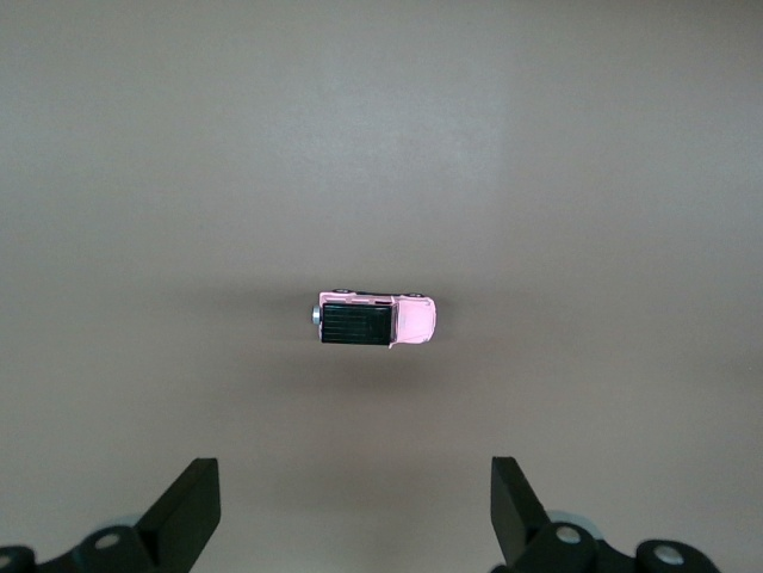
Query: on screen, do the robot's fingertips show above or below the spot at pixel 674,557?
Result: Above.
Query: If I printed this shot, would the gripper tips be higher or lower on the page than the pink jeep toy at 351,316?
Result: Lower.
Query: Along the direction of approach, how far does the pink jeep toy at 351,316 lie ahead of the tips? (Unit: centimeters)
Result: 31.2 centimeters.
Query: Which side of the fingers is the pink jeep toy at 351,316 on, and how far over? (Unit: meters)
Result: Left: 0.025 meters.
